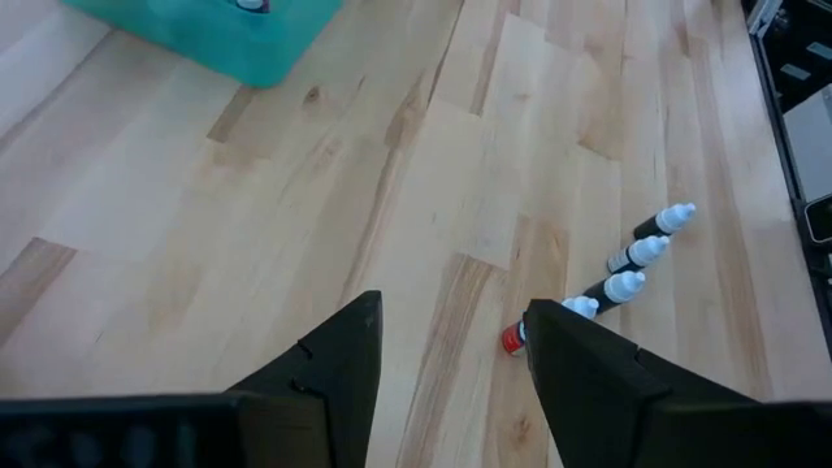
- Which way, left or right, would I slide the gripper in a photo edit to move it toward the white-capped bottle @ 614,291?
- right
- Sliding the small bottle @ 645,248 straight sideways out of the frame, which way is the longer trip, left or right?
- left
